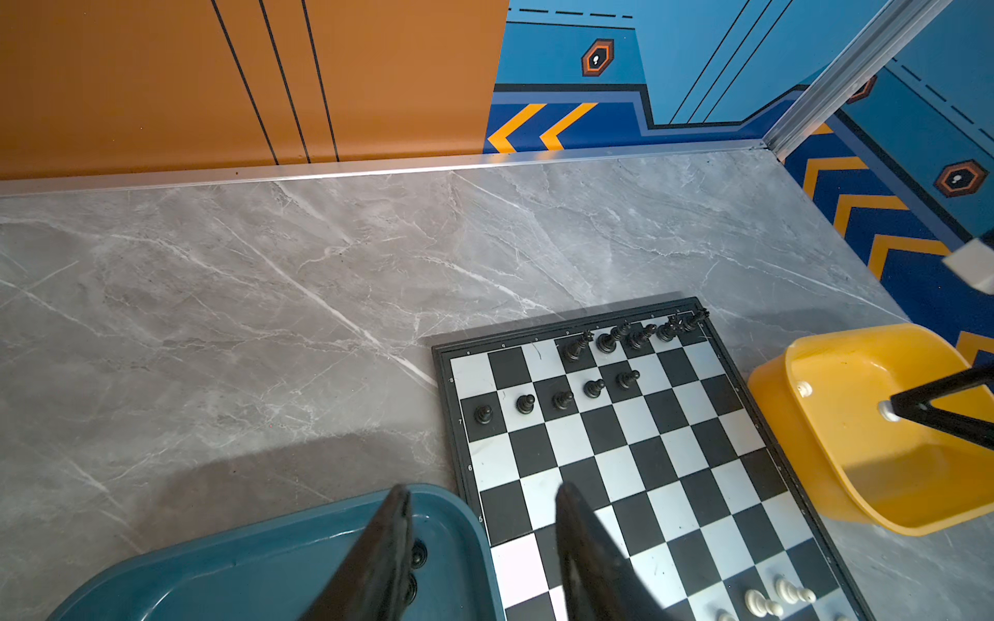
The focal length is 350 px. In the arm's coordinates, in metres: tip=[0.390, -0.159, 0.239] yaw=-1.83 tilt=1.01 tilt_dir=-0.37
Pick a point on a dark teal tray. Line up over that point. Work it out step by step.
Dark teal tray: at (253, 572)
Spot straight below the gripper: (434, 518)
Gap right in the image ≈ -0.125 m
Gap up in the image ≈ -0.031 m
Image right, in the arm's axes = (cos(yaw), sin(yaw)) = (cos(-1.83), sin(-1.83)) = (-0.256, -0.967)
Image up, in the arm's axes = (-sin(yaw), cos(yaw)) = (0.967, -0.256)
Move = gap right × image right + gap up × image up = -0.125 × (-0.256, -0.967) + (-0.031) × (0.967, -0.256) = (0.002, 0.129) m
New position = tip + move = (0.390, -0.159) + (0.002, 0.129) = (0.392, -0.030) m
Length of the move = √(0.002² + 0.129²) = 0.129 m
Lined up to begin with (within 0.02 m)? 0.129 ≥ 0.02, so no
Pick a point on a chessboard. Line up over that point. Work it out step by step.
Chessboard: at (609, 402)
Spot straight below the gripper: (434, 518)
Gap right in the image ≈ 0.159 m
Gap up in the image ≈ 0.090 m
Image right, in the arm's axes = (cos(yaw), sin(yaw)) = (cos(-1.83), sin(-1.83)) = (-0.256, -0.967)
Image up, in the arm's axes = (-sin(yaw), cos(yaw)) = (0.967, -0.256)
Move = gap right × image right + gap up × image up = 0.159 × (-0.256, -0.967) + 0.090 × (0.967, -0.256) = (0.046, -0.177) m
New position = tip + move = (0.390, -0.159) + (0.046, -0.177) = (0.436, -0.336) m
Length of the move = √(0.046² + (-0.177)²) = 0.183 m
Lined up to begin with (within 0.02 m)? 0.183 ≥ 0.02, so no
